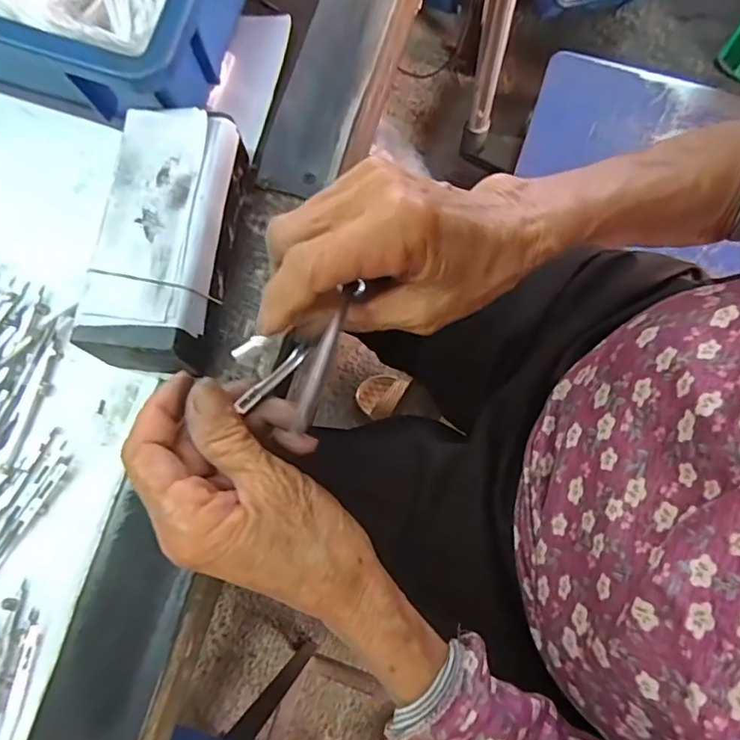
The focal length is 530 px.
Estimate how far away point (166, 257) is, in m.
0.294
